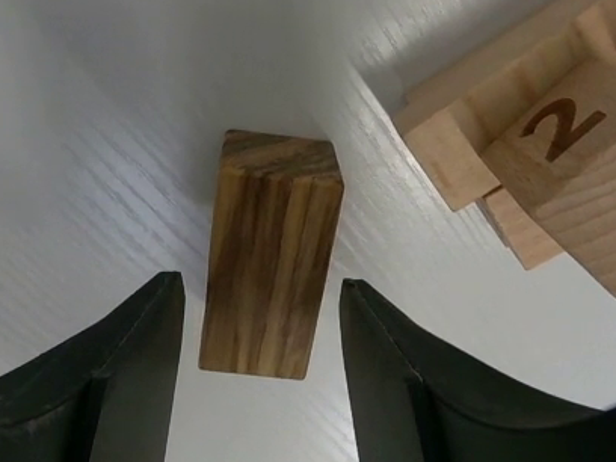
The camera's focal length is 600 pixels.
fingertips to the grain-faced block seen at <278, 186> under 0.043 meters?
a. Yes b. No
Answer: a
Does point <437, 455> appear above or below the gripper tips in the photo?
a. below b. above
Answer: a
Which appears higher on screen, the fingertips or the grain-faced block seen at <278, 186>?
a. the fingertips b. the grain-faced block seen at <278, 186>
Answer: b
